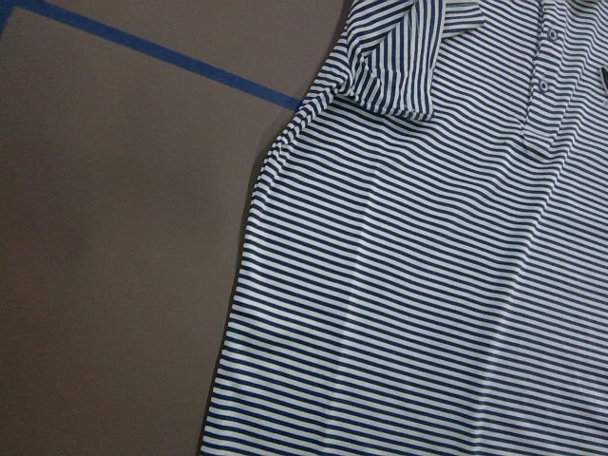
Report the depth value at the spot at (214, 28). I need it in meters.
Roughly 0.323 meters from the viewpoint.
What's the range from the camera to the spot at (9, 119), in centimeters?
Estimated at 27.9 centimeters.
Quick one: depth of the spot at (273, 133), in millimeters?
Somewhere near 326 millimeters.
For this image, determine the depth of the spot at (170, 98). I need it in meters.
Looks like 0.308 meters.
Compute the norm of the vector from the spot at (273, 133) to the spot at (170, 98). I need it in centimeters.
Around 7.5 centimeters.
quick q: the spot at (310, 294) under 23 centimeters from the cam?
no
